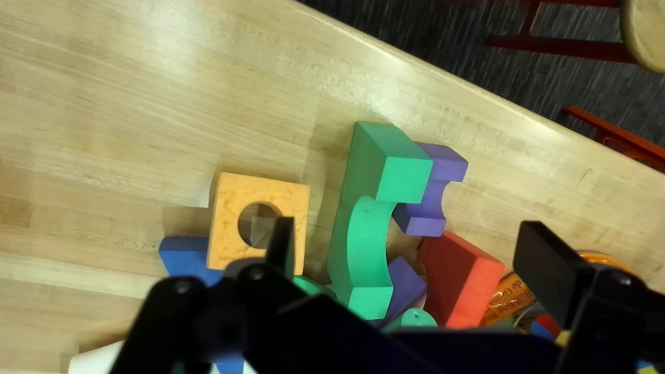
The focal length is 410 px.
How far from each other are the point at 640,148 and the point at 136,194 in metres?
1.38

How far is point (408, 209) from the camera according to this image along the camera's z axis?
1.197 ft

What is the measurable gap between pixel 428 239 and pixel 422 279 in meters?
0.04

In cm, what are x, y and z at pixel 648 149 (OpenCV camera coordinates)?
(91.2, -10.8, 116.8)

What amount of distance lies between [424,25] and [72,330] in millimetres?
1221

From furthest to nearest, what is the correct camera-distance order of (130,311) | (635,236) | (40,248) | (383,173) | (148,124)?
(635,236) → (130,311) → (40,248) → (148,124) → (383,173)

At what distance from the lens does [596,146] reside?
0.42m

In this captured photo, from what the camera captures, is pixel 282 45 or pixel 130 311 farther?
pixel 130 311

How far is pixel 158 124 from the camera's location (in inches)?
12.28

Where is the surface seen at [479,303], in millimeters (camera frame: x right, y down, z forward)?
(132, 104, 363)

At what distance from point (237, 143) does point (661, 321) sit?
288 millimetres

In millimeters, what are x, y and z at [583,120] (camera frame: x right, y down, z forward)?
(898, -237, 1449)

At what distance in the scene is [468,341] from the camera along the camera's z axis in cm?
9.1

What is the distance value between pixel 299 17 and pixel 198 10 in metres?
0.07

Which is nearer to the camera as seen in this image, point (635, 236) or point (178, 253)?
point (178, 253)

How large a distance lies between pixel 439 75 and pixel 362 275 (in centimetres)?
18.4

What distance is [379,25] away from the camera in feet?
4.07

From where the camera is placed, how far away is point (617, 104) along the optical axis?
1.58 metres

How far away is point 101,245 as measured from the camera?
1.133ft

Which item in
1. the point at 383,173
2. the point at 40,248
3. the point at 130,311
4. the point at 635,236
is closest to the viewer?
the point at 383,173

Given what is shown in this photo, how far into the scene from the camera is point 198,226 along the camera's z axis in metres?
0.36

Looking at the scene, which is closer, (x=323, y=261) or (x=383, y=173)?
(x=383, y=173)

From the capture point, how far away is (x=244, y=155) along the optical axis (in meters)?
0.34
